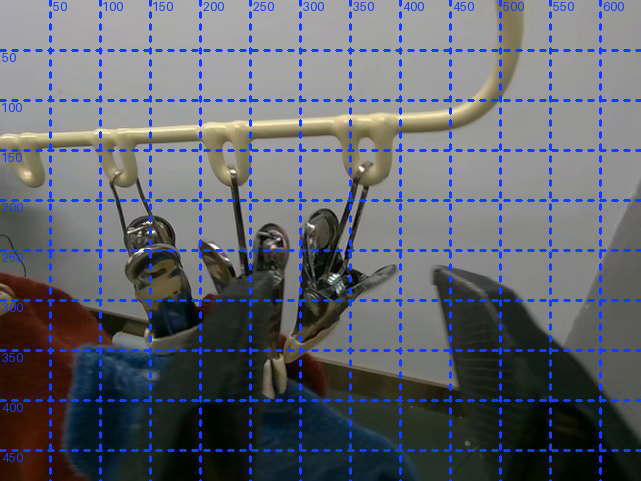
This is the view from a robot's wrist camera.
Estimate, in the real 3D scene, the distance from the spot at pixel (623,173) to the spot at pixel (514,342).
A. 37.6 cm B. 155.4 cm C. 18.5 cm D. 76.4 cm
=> D.
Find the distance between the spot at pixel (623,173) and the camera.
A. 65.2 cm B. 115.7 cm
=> A.
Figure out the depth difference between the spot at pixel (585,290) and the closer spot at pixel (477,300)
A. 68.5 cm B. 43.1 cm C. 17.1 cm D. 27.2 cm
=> A.
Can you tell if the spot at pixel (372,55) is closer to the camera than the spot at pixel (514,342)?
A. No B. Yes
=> A.
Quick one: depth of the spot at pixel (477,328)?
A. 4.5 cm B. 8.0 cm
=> B.
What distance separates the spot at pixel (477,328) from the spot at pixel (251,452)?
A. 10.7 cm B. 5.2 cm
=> B.
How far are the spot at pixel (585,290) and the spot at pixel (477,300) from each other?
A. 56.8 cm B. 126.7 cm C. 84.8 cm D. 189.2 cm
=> C.
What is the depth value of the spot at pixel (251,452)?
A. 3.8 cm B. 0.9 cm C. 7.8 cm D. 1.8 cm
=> C.
